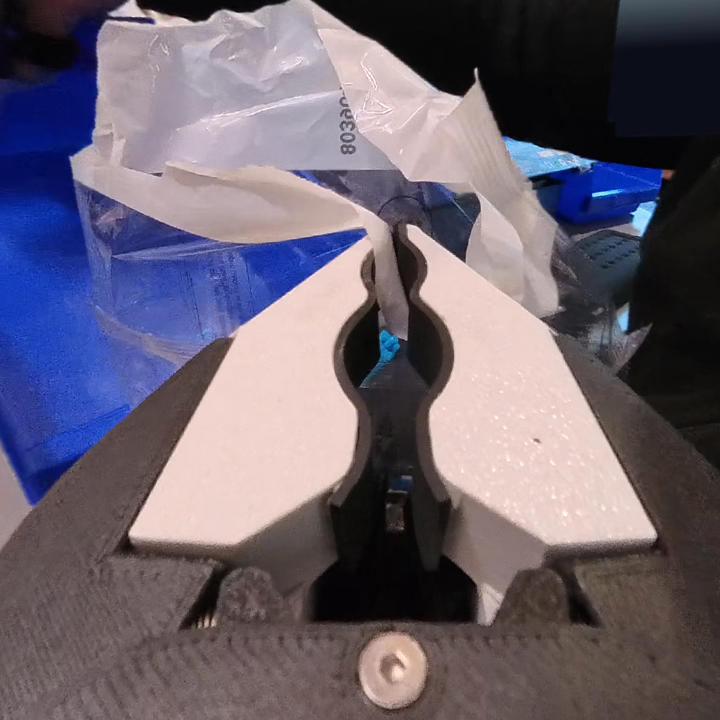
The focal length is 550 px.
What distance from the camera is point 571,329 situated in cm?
16.2

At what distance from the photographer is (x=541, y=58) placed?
36.7cm

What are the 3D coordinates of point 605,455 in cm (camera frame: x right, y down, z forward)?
(3.4, 1.2, 7.4)

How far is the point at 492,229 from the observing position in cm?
13.8

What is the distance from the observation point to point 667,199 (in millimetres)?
360

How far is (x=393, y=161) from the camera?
0.438 ft

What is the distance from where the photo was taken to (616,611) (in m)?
0.059

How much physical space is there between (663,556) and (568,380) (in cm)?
2.9

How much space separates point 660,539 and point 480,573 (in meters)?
0.023

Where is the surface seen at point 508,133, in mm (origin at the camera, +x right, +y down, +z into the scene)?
(129, -195, 434)

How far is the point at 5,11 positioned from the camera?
12.65 inches

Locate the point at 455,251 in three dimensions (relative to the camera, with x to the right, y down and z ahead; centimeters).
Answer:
(2.7, -3.1, 14.3)

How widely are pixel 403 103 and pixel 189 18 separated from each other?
0.322 metres

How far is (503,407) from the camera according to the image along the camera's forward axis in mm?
81

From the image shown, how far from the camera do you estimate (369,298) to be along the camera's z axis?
0.342 ft
